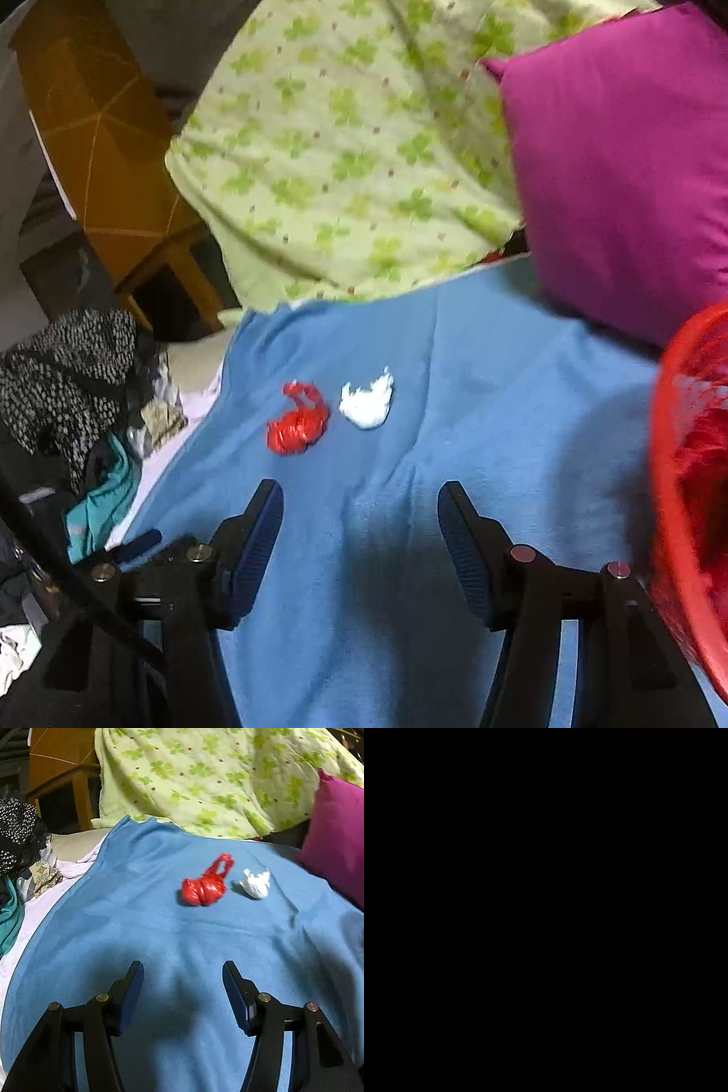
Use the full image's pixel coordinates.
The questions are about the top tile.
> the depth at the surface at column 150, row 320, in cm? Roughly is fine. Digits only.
115
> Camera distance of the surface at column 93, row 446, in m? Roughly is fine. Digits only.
0.56
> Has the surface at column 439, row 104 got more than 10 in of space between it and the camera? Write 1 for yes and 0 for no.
1
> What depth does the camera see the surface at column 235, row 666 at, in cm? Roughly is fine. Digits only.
20
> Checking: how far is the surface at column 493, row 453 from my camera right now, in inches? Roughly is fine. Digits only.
12
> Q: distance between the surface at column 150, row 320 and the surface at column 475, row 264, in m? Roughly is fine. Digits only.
1.16
